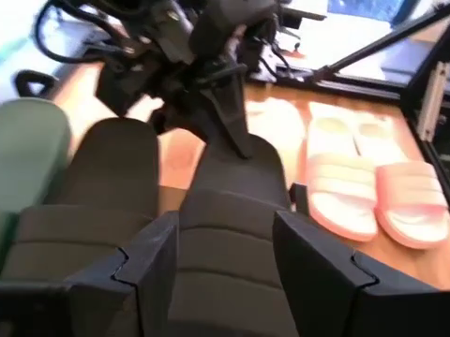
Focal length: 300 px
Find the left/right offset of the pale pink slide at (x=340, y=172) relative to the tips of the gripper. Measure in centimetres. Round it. 19 cm right
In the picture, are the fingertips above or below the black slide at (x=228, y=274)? above
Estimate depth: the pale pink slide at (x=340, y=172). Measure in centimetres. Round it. 44 cm
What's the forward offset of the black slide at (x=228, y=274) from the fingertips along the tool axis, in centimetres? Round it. 4 cm
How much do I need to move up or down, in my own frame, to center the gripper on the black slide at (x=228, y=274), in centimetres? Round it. 5 cm down
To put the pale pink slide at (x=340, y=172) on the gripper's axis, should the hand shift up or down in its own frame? down
